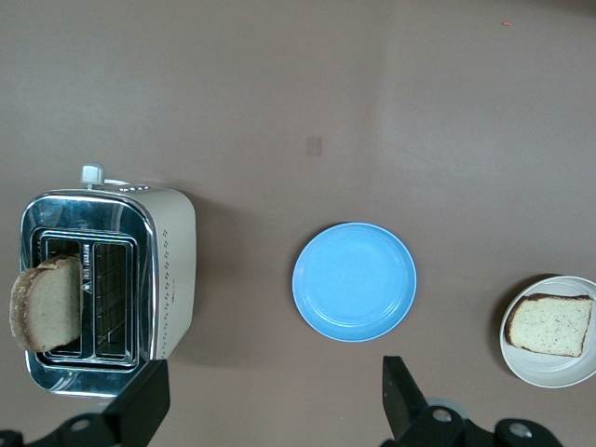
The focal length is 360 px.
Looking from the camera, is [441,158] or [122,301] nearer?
[122,301]

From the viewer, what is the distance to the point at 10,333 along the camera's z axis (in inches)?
23.88

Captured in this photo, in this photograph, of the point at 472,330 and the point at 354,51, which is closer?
the point at 354,51

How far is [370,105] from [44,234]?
1.532 feet

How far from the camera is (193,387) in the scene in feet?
2.061

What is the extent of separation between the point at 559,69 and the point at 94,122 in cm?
72.3

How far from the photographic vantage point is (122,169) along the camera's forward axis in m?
0.568

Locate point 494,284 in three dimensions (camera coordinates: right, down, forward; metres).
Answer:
(0.327, 0.096, 0.604)

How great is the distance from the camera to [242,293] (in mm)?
602

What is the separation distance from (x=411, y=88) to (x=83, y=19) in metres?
0.502

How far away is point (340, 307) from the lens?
0.600 metres

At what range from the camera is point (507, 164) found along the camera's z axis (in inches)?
22.57

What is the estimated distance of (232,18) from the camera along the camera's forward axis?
0.533 meters

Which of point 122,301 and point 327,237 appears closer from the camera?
point 122,301

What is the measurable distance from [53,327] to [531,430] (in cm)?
45.8

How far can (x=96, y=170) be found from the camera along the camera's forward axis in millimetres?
442

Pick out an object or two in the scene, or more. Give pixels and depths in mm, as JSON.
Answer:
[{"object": "beige plate", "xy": [559, 375], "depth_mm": 615}, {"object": "blue plate", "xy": [354, 280], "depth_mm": 594}]

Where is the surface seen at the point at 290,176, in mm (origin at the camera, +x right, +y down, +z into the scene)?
(-18, -81, 573)
